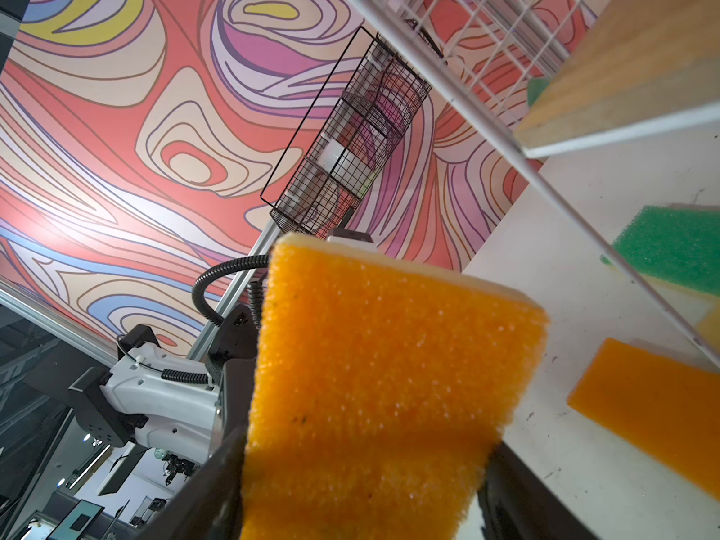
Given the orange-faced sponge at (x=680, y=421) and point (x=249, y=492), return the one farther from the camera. the orange-faced sponge at (x=680, y=421)
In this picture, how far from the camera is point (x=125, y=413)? roughly 328 mm
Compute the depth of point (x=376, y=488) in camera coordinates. roughly 80 mm
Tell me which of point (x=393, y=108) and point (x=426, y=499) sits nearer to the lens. point (x=426, y=499)
